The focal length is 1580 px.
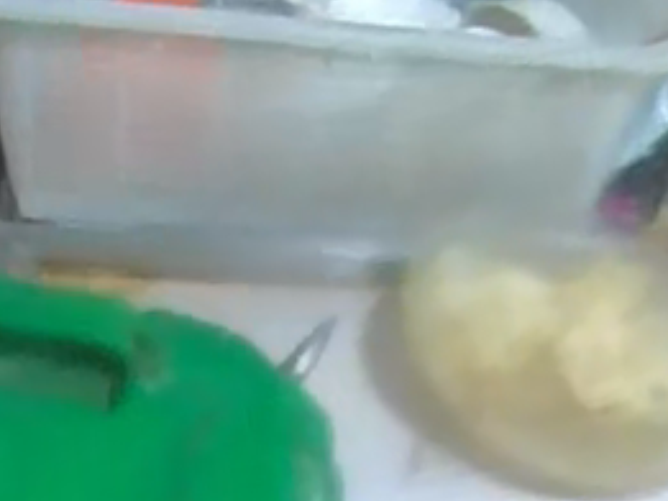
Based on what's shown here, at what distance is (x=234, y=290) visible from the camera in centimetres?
111.1

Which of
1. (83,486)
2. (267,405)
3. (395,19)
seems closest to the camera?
(83,486)

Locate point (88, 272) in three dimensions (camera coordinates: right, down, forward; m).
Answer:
(-0.169, 0.015, 1.085)

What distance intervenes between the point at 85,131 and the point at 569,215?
330mm

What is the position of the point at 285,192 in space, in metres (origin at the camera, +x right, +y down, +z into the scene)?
(-0.034, -0.040, 1.092)

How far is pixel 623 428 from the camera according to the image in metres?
0.864

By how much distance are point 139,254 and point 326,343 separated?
14.9 centimetres

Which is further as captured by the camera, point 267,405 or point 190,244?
point 190,244

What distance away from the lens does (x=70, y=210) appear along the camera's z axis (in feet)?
3.520

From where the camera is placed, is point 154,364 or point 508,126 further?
point 508,126

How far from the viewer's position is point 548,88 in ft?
3.401

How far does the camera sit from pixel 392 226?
1.096 meters

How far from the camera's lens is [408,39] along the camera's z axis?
1046mm

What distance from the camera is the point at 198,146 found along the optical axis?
1.076 meters

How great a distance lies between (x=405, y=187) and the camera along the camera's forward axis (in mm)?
1085

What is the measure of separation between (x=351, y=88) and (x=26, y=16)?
21.9 cm

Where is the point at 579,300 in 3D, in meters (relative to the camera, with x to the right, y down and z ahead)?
(0.144, 0.029, 0.928)

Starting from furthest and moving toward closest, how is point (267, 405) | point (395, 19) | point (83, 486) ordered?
point (395, 19) → point (267, 405) → point (83, 486)

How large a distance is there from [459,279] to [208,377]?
286 millimetres

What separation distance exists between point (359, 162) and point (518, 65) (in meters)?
0.129

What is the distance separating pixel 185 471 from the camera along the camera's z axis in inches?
25.62

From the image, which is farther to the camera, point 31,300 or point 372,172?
point 372,172

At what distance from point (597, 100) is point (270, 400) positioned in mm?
409
